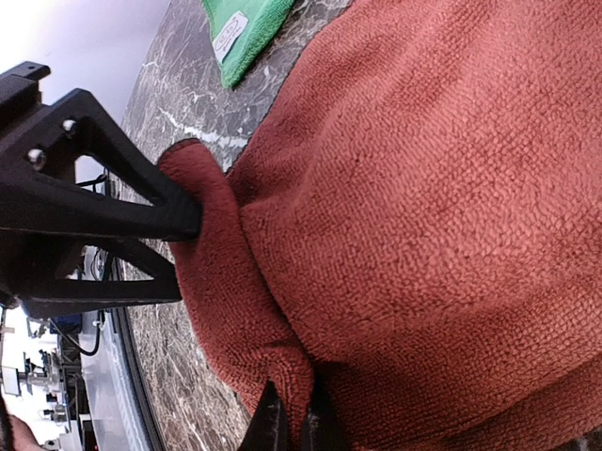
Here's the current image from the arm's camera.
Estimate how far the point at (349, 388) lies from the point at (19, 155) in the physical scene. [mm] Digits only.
119
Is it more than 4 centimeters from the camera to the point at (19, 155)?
Yep
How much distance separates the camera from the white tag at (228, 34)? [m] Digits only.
0.182
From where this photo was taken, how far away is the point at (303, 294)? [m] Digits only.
0.084
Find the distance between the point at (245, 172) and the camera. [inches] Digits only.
4.8
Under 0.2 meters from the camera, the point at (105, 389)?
Nope
